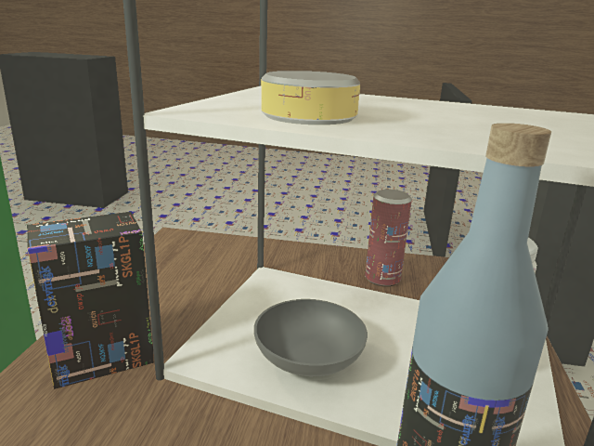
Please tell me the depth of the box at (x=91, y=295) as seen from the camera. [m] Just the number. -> 0.469
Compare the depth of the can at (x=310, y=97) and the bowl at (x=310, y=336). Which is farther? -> bowl
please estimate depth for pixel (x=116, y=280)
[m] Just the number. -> 0.475
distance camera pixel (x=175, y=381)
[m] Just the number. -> 0.502
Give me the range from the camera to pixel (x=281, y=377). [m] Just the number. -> 0.499
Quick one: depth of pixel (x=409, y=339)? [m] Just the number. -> 0.569
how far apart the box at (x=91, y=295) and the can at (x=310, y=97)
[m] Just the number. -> 0.283
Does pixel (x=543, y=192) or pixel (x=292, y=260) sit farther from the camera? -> pixel (x=543, y=192)
